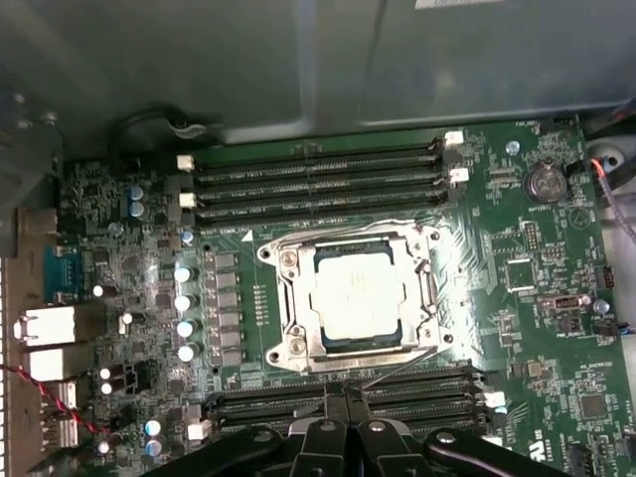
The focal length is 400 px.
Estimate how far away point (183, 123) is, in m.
0.200
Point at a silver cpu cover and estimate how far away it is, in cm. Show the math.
Location: (359, 293)
Edges: (279, 303), (436, 289)
Span in the image = sqrt((436 - 279)^2 + (303 - 289)^2) = 158 px
Physical span ≈ 8.4 cm
Distance = focal length * physical span / span in the image = 400 * 8.4 / 158 = 21.3 cm
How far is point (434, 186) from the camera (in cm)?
21.8
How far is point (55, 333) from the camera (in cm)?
18.3
